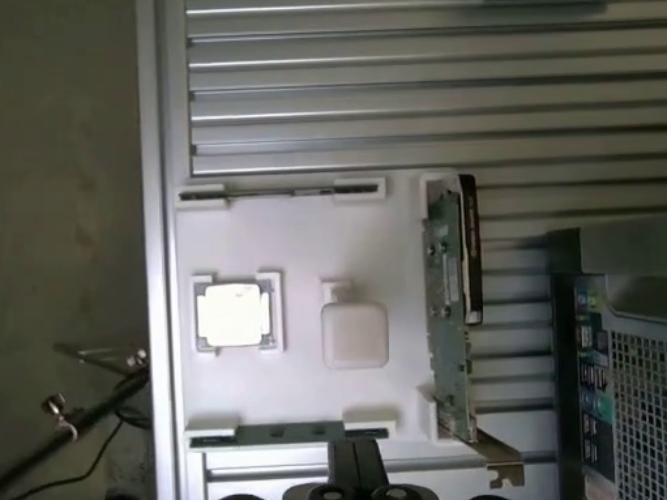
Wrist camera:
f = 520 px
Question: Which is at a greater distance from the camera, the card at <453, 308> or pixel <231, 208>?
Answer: pixel <231, 208>

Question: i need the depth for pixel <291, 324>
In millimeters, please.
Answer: 366 millimeters

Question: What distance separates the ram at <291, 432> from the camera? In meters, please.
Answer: 0.351 meters

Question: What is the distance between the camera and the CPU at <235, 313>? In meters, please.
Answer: 0.352 meters

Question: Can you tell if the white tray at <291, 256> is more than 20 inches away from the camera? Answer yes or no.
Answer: no

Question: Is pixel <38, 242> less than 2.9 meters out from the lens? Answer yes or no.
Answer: yes

